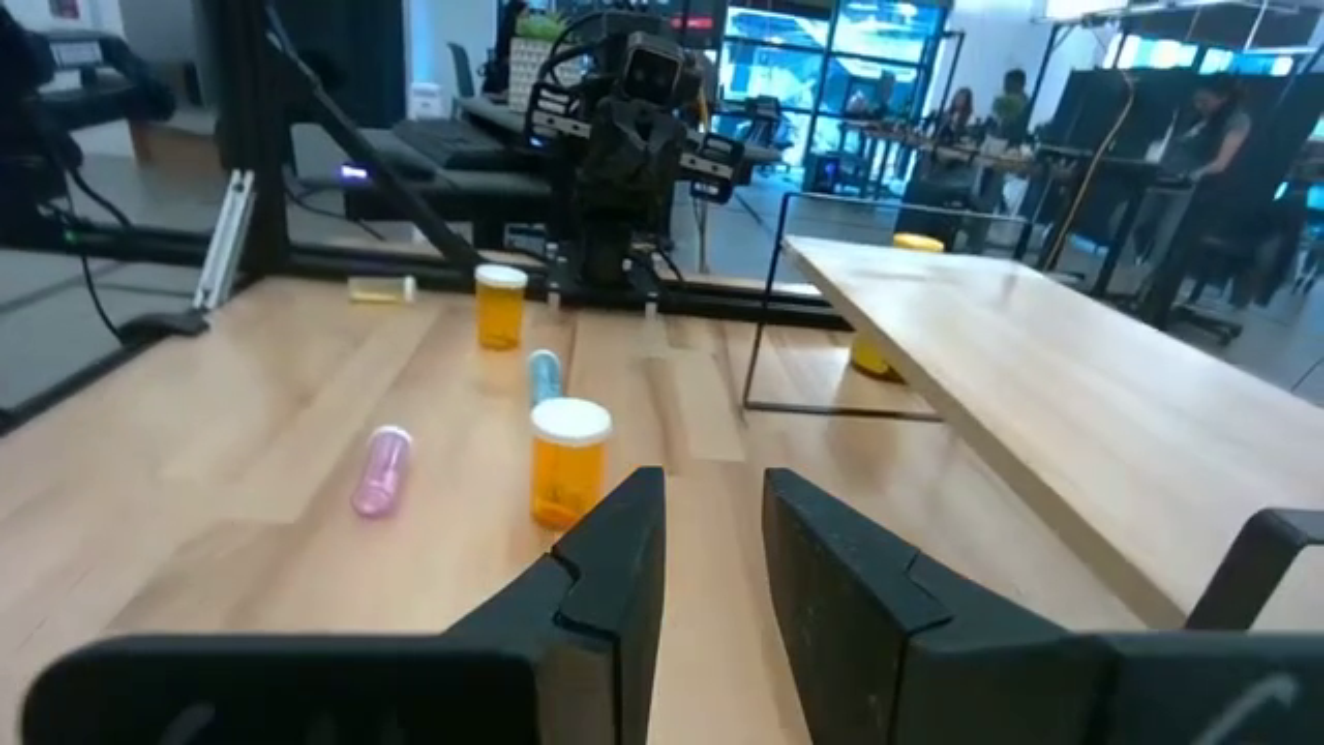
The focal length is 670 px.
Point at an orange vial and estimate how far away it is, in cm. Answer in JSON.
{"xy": [572, 423], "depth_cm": 37.2}
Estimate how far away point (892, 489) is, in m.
0.48
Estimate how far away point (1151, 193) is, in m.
4.32
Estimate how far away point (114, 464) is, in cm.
39.2
